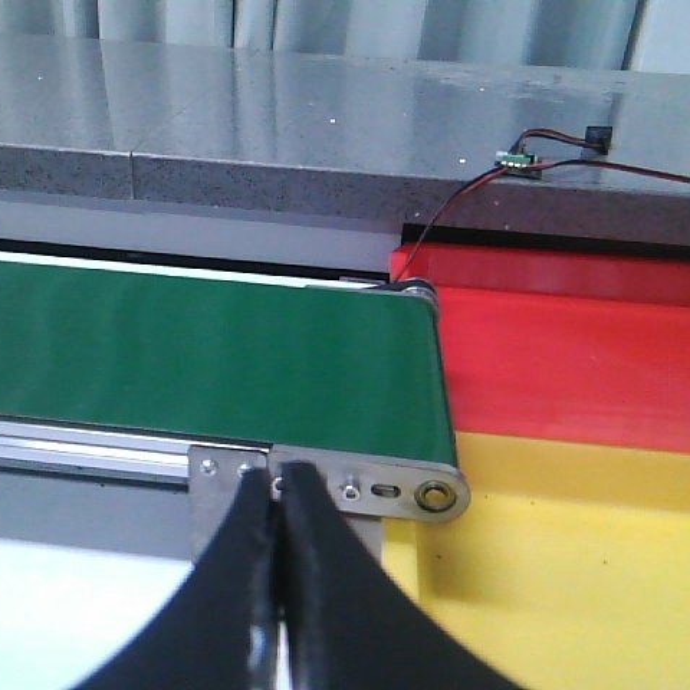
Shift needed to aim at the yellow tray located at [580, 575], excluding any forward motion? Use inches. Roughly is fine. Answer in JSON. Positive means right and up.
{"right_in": 5, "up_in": -6}
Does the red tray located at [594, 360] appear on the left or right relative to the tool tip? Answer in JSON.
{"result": "right"}
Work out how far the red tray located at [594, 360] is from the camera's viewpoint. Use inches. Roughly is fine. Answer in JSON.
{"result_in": 19}
